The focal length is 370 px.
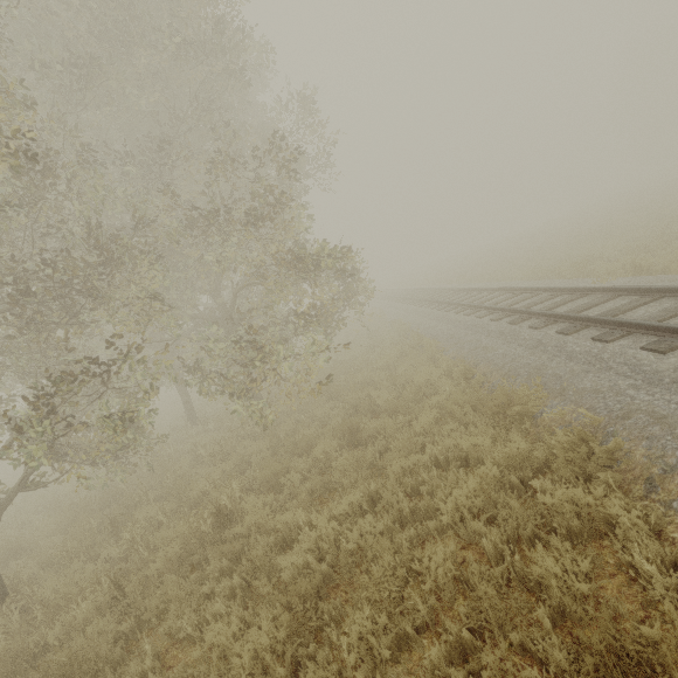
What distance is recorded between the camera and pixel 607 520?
380cm

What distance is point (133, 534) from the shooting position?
22.2ft

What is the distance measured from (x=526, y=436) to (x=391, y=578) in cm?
330

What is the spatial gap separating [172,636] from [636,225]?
24614mm

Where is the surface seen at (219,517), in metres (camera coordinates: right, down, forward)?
(-2.06, 3.06, 6.43)

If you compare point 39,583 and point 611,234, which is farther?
point 611,234

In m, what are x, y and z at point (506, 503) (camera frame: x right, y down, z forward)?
(2.03, 1.99, 4.59)

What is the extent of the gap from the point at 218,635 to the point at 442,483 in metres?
3.23

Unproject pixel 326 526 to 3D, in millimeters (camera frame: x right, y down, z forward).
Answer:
(-167, 2482, 4986)

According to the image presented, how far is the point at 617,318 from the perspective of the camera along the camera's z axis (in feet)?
22.3

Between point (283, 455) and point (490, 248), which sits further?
point (490, 248)

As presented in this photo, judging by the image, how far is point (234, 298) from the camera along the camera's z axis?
1194 cm

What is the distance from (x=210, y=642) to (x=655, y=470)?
498cm

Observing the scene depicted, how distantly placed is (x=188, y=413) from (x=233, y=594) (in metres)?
10.6

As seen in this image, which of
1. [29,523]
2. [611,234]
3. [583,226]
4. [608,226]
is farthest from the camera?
[583,226]

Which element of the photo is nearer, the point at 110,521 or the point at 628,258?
the point at 110,521

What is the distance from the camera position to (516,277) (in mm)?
18587

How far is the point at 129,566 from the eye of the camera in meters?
6.83

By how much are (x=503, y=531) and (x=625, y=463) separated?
1.62 m

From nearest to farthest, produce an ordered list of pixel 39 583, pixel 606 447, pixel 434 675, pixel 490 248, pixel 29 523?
pixel 434 675, pixel 606 447, pixel 39 583, pixel 29 523, pixel 490 248

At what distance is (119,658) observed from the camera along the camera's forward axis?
469 cm

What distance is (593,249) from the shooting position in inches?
629

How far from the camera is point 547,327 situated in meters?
8.54
